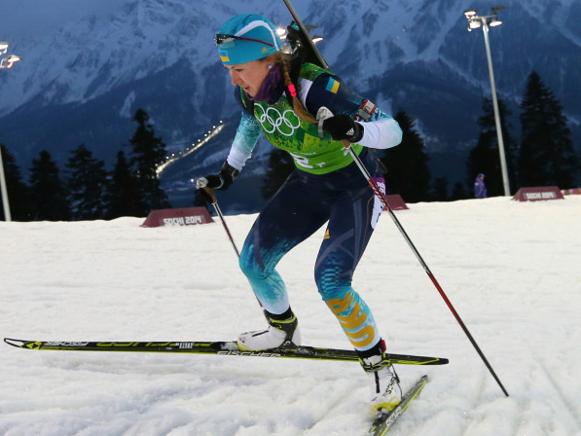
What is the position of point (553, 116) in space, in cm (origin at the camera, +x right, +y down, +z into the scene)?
(2199, -853, 5060)

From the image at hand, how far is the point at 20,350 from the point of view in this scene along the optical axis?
13.9 feet

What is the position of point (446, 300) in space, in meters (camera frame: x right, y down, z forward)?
(0.81, 0.43, 3.14)

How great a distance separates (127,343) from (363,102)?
2274 millimetres

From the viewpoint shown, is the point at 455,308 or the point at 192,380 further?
the point at 455,308

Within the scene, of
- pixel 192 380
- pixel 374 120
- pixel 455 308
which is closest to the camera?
pixel 374 120

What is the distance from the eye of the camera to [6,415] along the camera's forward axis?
2.98m

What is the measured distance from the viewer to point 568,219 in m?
12.8

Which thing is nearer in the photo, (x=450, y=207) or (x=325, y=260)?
(x=325, y=260)

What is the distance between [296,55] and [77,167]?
44.3m

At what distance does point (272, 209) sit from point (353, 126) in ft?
3.18

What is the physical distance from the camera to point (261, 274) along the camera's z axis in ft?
11.7

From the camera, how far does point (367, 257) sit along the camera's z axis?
8824 millimetres

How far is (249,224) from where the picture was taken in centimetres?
1378

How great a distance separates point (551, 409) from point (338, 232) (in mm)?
1430

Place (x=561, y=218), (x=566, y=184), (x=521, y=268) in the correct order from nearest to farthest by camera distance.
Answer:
(x=521, y=268), (x=561, y=218), (x=566, y=184)

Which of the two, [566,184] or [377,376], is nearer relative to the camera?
[377,376]

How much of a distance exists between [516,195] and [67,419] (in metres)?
16.5

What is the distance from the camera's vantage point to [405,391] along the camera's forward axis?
3457mm

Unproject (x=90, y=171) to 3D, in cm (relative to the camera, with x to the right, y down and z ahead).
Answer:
(-1531, -353, 4437)

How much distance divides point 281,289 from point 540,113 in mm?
52483

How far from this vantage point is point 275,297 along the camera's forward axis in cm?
368

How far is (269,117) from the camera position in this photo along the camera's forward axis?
3.32 m
